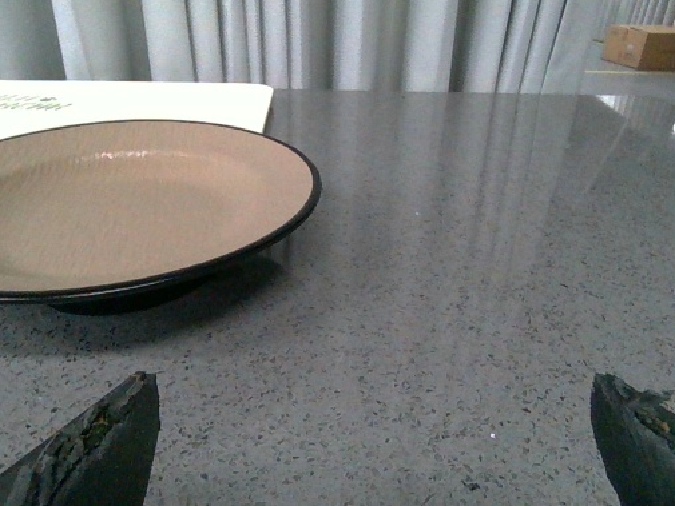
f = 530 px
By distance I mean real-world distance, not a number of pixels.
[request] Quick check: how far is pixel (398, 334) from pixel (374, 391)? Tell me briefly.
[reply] Estimated: 4.2 cm.
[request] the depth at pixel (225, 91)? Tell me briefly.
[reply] The camera is 64.9 cm from pixel (225, 91).
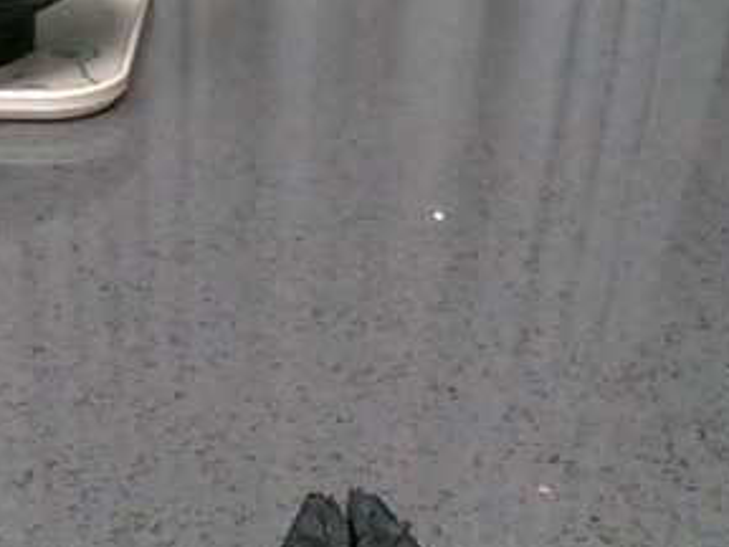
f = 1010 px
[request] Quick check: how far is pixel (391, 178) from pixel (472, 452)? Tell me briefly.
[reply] Estimated: 16.4 cm.
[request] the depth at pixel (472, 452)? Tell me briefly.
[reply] The camera is 24.8 cm from pixel (472, 452).
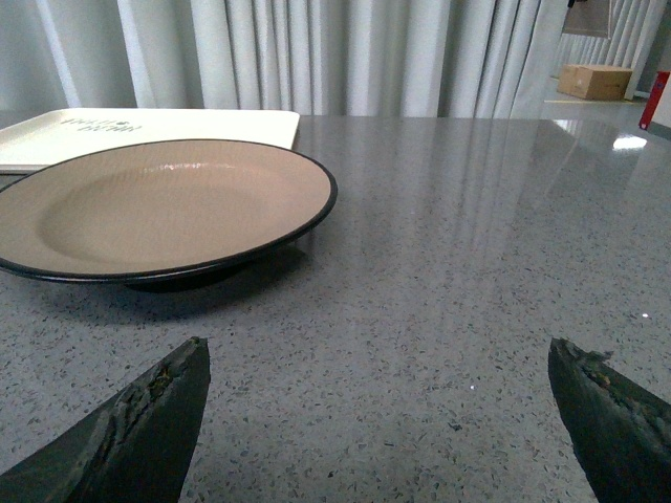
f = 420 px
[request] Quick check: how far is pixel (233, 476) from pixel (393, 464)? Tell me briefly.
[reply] Estimated: 6.2 cm.
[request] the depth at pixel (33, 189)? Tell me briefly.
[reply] The camera is 28.3 cm from pixel (33, 189).
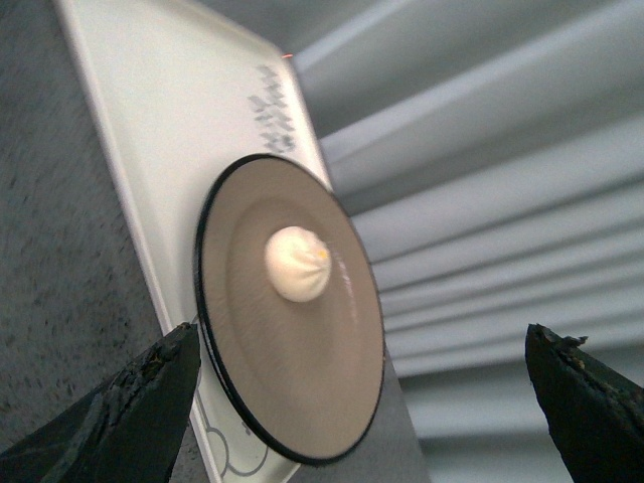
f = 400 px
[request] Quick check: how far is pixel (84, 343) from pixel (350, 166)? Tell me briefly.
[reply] Estimated: 34.5 cm.
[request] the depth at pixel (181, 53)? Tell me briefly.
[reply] The camera is 33.1 cm from pixel (181, 53).
